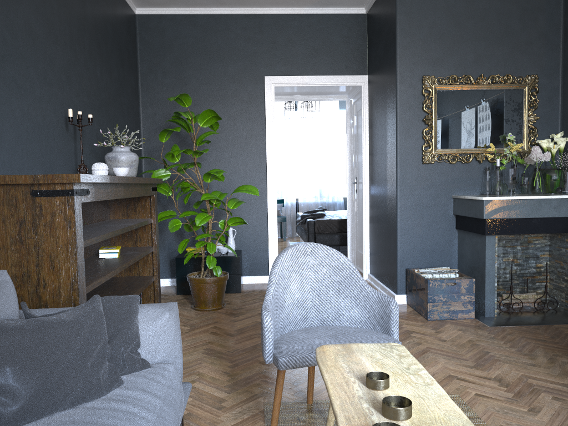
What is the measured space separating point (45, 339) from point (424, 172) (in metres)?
3.60

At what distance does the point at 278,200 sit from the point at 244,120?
4.61 m

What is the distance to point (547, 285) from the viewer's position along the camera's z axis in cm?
411

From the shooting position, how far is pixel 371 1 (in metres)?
5.10

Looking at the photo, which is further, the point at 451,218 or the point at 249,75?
the point at 249,75

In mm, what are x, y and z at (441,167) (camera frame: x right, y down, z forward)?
(1409, -476, 4408)

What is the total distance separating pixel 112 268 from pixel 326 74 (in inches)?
135

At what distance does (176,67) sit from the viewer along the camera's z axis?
17.5ft

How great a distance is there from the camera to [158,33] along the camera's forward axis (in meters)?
5.29

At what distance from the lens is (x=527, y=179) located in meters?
4.23

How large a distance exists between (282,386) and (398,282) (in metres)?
2.53

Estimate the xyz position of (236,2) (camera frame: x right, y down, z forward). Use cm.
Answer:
(-49, -227, 512)

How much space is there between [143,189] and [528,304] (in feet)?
10.8

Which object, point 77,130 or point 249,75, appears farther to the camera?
point 249,75

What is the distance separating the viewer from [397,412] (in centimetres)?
115

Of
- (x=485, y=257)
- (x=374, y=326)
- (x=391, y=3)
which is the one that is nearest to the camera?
(x=374, y=326)

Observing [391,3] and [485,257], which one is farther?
[391,3]

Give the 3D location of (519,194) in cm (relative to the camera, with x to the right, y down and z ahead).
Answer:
(200, -22, 419)

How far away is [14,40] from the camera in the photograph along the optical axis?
8.46ft

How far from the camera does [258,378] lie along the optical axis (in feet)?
9.22

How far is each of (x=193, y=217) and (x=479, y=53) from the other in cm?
328

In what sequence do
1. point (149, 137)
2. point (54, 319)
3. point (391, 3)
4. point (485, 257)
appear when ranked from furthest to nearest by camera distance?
point (149, 137), point (391, 3), point (485, 257), point (54, 319)

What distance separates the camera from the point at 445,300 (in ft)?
12.8
